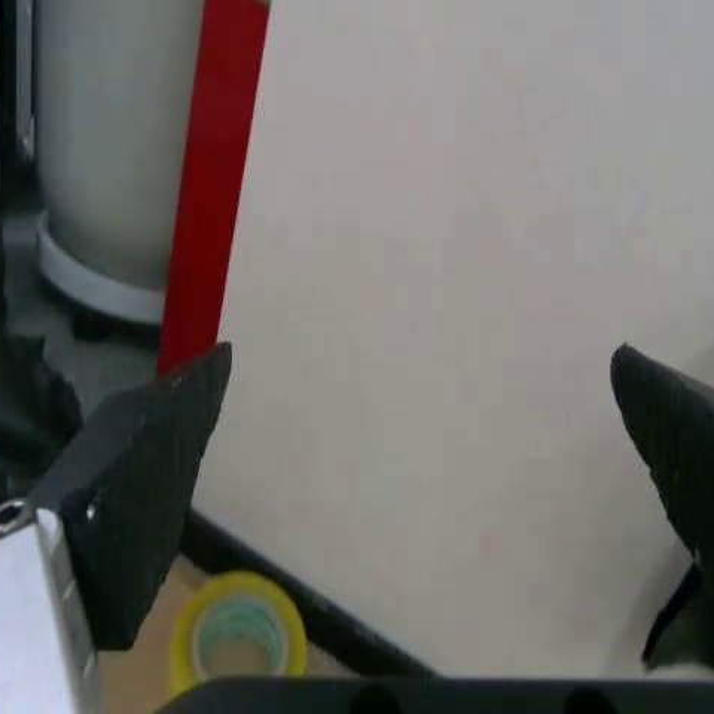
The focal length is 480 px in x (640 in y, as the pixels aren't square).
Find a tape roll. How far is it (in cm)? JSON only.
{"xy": [240, 606], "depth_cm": 47.5}
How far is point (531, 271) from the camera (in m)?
0.418
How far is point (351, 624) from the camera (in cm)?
55.8
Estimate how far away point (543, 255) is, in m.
0.412
